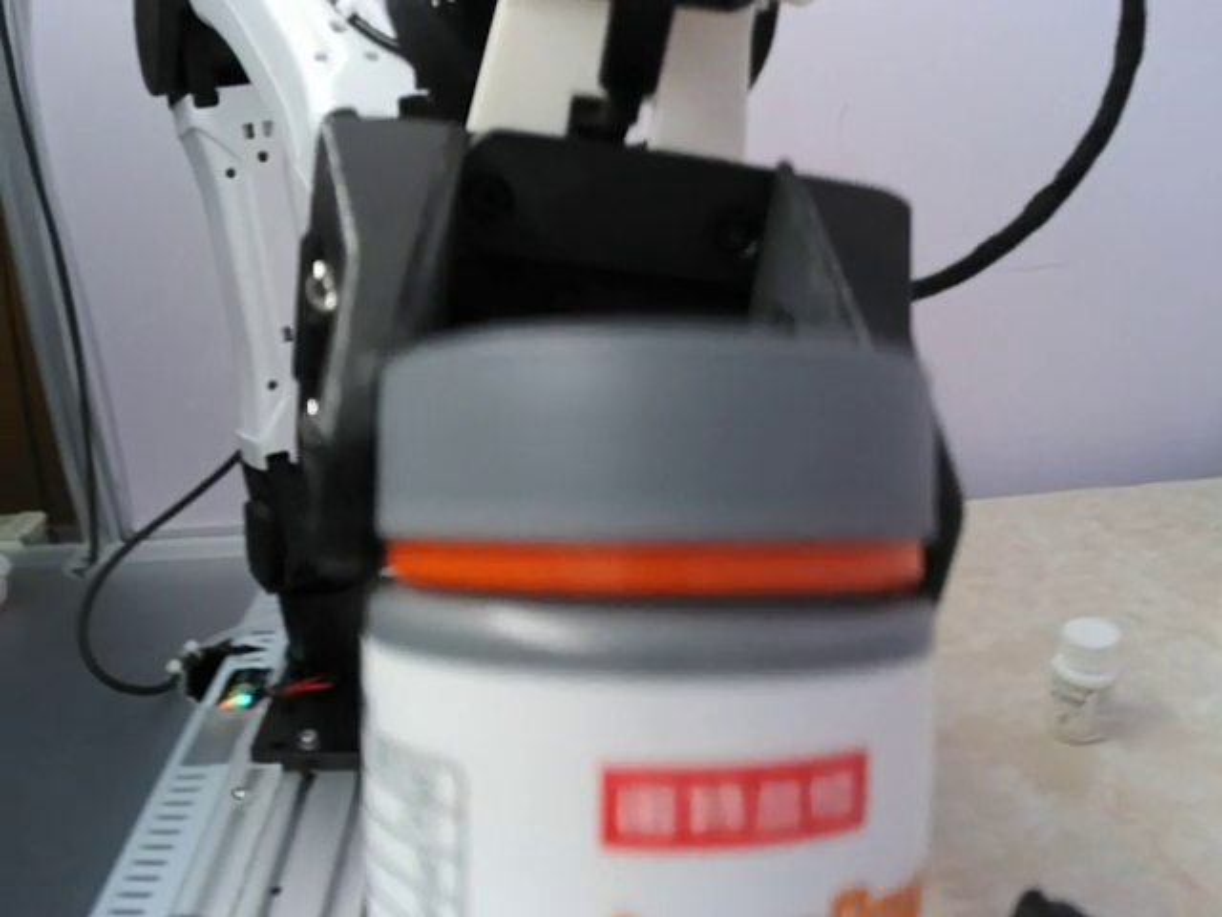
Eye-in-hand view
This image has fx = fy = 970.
Which has the lower depth value, the grey cap at pixel 596,434 or the small white bottle at pixel 1089,654?
=> the grey cap
how long the grey cap at pixel 596,434 in real life
Use centimetres. A rough figure will do.
=> 5 cm
